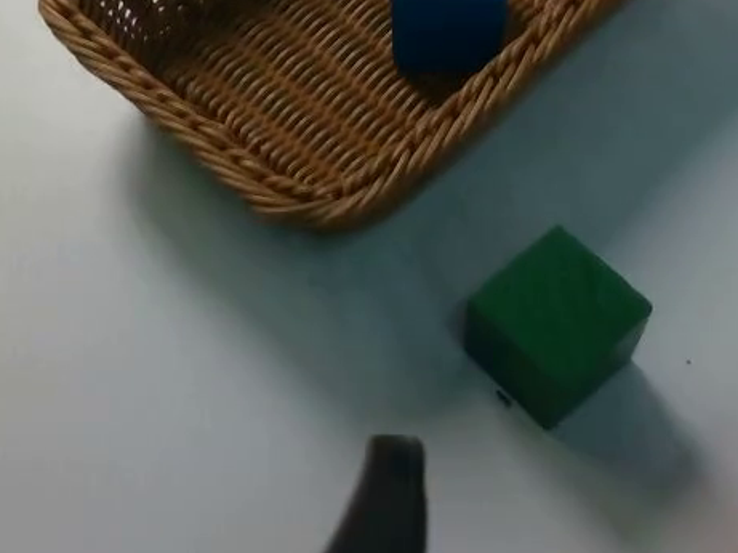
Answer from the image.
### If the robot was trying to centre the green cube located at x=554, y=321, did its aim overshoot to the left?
yes

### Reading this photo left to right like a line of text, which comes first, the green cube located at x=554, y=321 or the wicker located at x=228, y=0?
the wicker

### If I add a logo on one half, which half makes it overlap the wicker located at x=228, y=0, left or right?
left

